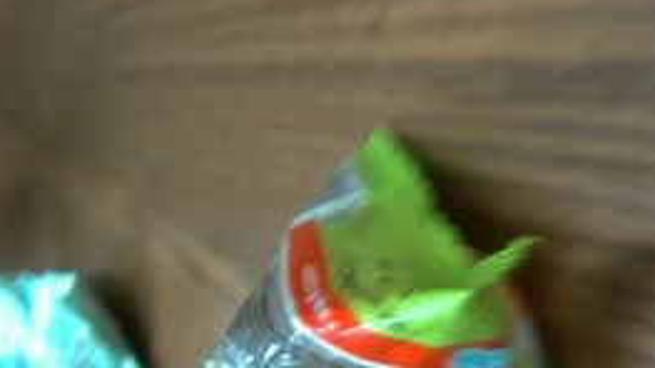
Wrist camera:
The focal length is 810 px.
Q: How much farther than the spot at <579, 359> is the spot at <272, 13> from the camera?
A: Behind the spot at <579, 359>, at a greater camera distance, sits the spot at <272, 13>, by 10.4 centimeters.
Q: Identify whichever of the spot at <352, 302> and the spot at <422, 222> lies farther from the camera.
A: Between the spot at <352, 302> and the spot at <422, 222>, the one lying at greater depth is the spot at <422, 222>.
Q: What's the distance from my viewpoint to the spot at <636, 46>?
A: From the lens, the spot at <636, 46> is about 18.3 centimeters away.
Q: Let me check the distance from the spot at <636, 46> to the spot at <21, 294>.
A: The vector from the spot at <636, 46> to the spot at <21, 294> has a length of 30.4 centimeters.
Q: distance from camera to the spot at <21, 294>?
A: The camera sees the spot at <21, 294> at a depth of 38.5 centimeters.
